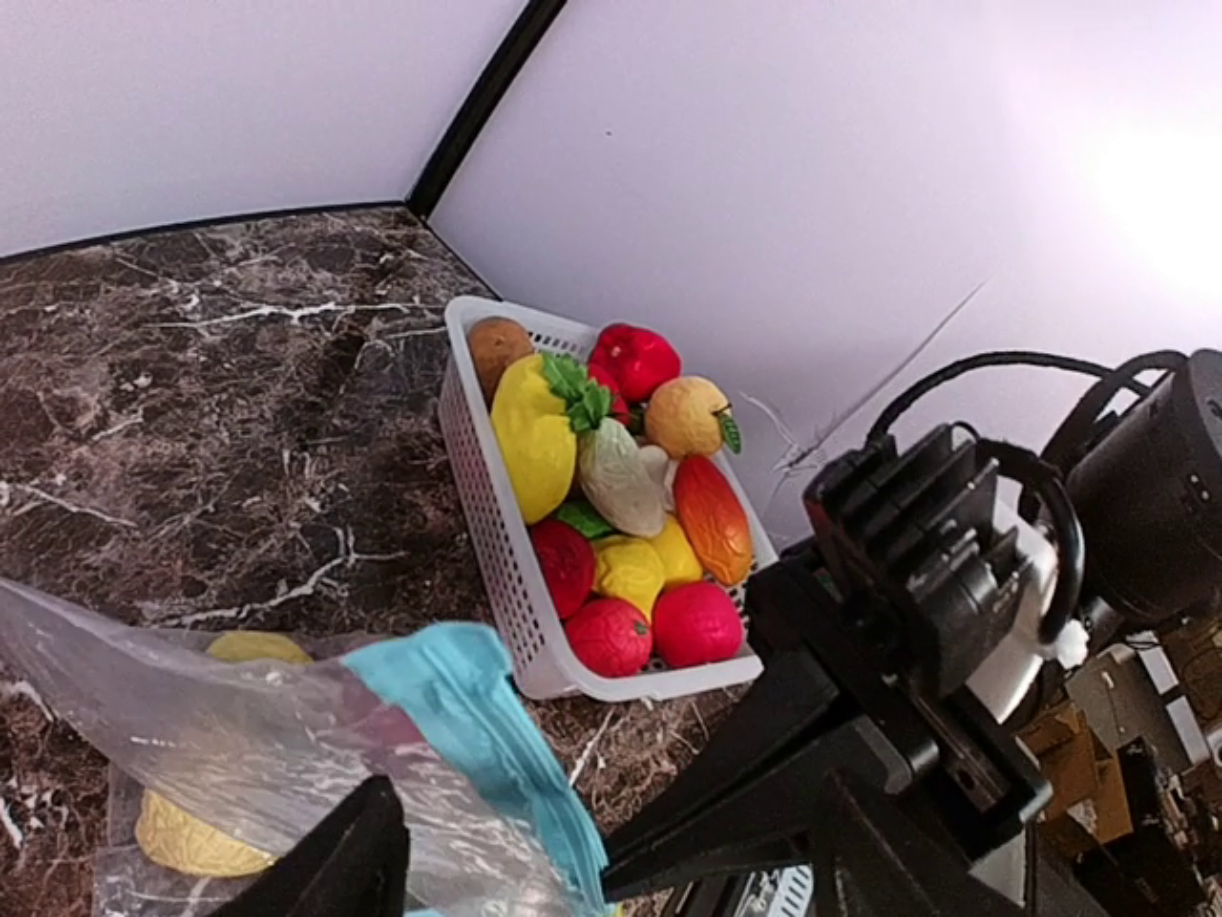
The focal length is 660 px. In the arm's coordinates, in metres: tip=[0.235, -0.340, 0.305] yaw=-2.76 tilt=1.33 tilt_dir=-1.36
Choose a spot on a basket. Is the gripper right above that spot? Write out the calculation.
Basket: pixel (537, 635)
Where the gripper would land: below the picture
Error right in the picture ≈ 0.094 m
Error up in the picture ≈ 0.186 m
Picture right, in the arm's axes = (cos(yaw), sin(yaw)) = (cos(-2.76), sin(-2.76)) = (-0.928, -0.372)
Picture up, in the arm's axes = (-sin(yaw), cos(yaw)) = (0.372, -0.928)
Move = error right × picture right + error up × picture up = 0.094 × (-0.928, -0.372) + 0.186 × (0.372, -0.928) = (-0.018, -0.208) m
New position = tip + move = (0.235, -0.340) + (-0.018, -0.208) = (0.217, -0.548) m
Length of the move = √((-0.018)² + (-0.208)²) = 0.209 m
Lined up (within 0.02 m)? 0.209 ≥ 0.02, so no
